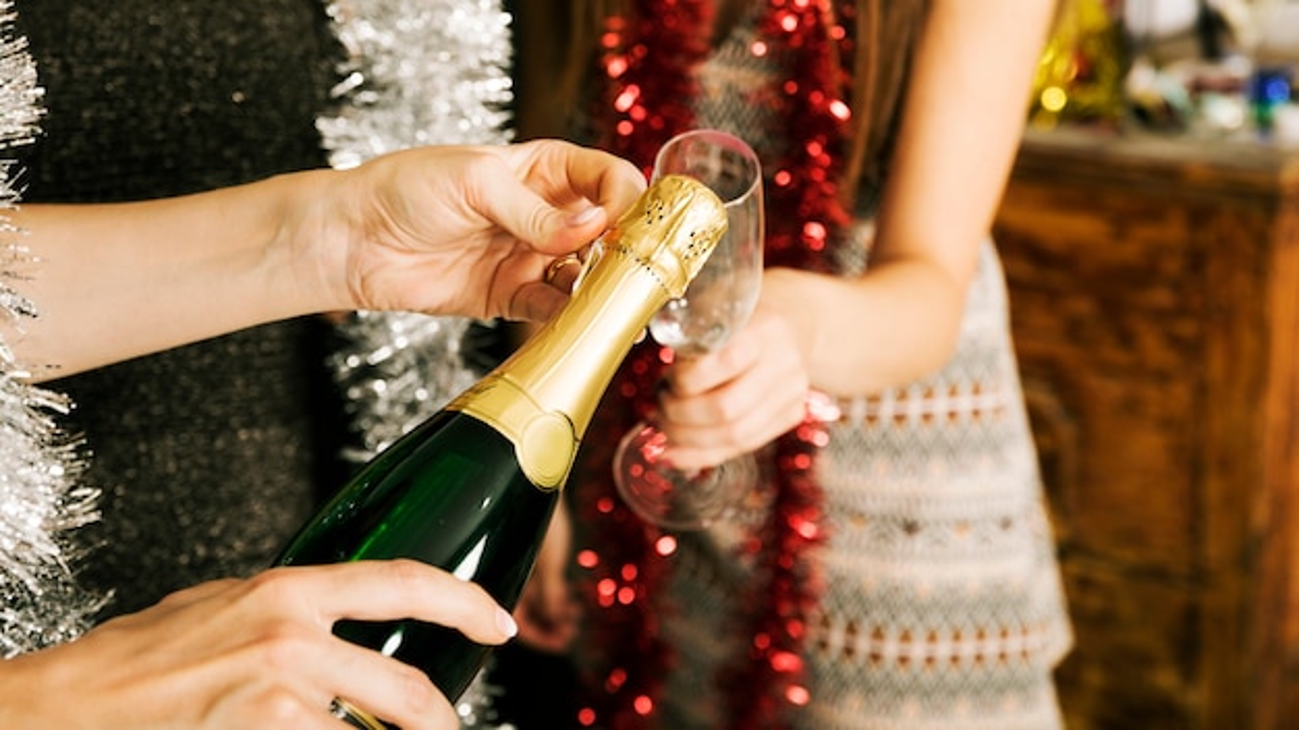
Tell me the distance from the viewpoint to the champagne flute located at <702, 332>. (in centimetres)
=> 106.5 centimetres
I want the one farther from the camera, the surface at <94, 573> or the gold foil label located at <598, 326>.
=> The surface at <94, 573>
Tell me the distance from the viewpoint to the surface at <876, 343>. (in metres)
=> 1.215 metres
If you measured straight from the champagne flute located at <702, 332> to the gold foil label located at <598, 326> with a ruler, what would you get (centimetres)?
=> 19.7 centimetres
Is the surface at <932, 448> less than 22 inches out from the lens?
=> Nope
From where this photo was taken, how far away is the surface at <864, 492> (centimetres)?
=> 140.2 centimetres
